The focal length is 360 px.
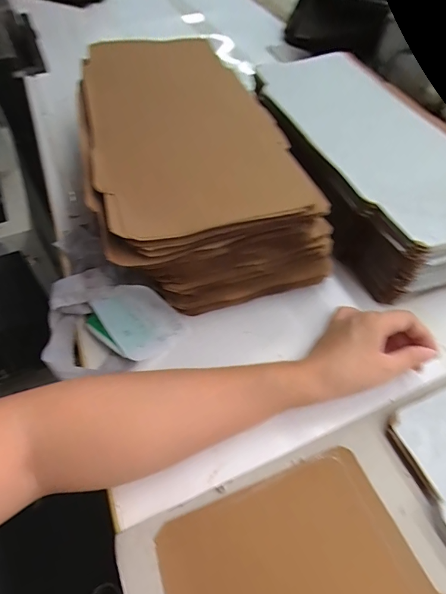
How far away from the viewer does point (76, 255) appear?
391mm

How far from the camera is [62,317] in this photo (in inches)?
14.62

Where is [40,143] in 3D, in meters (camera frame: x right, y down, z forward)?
(-0.292, -0.246, 0.575)

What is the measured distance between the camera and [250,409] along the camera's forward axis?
29.7 cm

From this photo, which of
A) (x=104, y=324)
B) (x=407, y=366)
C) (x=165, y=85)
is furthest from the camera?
(x=165, y=85)

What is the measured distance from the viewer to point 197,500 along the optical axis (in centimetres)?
28.5

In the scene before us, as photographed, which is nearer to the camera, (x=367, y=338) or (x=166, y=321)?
(x=367, y=338)

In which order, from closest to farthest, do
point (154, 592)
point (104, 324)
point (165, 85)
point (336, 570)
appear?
point (154, 592), point (336, 570), point (104, 324), point (165, 85)

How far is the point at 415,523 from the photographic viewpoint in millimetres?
282

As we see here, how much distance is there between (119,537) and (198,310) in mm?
204

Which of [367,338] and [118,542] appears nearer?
[118,542]

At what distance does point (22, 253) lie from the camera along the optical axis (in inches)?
24.78

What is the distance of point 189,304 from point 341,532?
234 millimetres

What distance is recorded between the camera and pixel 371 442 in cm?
31.7

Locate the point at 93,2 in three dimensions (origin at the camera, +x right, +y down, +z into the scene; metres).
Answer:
(-0.323, -0.737, 0.900)

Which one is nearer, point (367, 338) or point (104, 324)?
point (367, 338)

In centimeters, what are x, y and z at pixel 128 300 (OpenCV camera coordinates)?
(-9.7, 0.3, 37.0)

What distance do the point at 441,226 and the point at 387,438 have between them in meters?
0.217

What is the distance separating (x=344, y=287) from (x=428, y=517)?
0.749 ft

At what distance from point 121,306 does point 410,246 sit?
293mm

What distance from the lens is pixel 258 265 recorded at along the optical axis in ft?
1.203

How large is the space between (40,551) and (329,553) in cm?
39.0

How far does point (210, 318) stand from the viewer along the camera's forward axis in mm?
391
